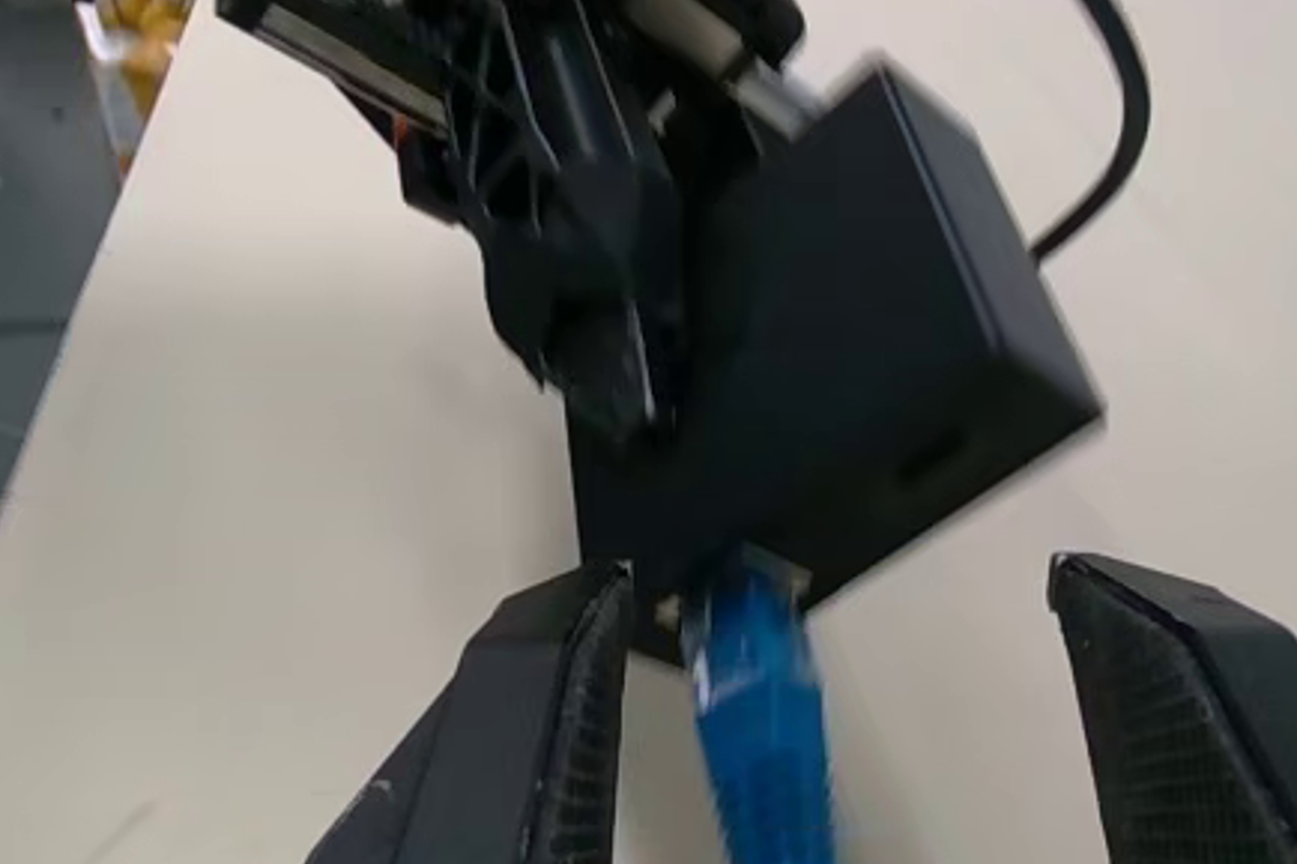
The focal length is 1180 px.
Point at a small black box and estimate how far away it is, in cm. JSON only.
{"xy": [883, 363], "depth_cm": 12.0}
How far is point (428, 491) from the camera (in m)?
0.291
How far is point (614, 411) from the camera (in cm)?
13.8
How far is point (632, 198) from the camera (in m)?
0.139
